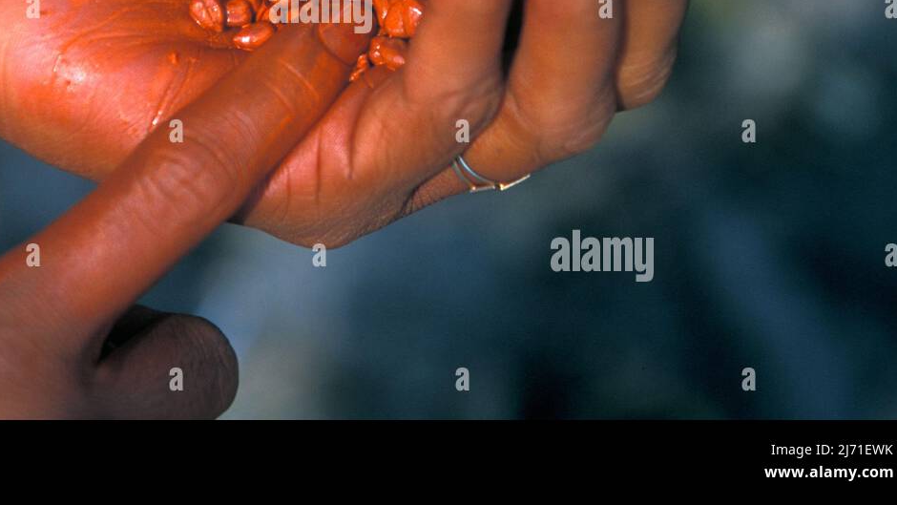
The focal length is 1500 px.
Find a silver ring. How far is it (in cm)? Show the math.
Position in the image: (480, 178)
Edges: (455, 171), (522, 182)
Apparent size = sqrt((522 - 455)^2 + (182 - 171)^2) = 68 px
Real size: about 1.2 cm
Distance = focal length * real size / apparent size = 1500 * 1.2 / 68 = 26.5 cm
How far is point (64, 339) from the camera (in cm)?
22.4
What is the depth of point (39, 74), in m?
0.259
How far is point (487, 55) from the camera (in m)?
0.235
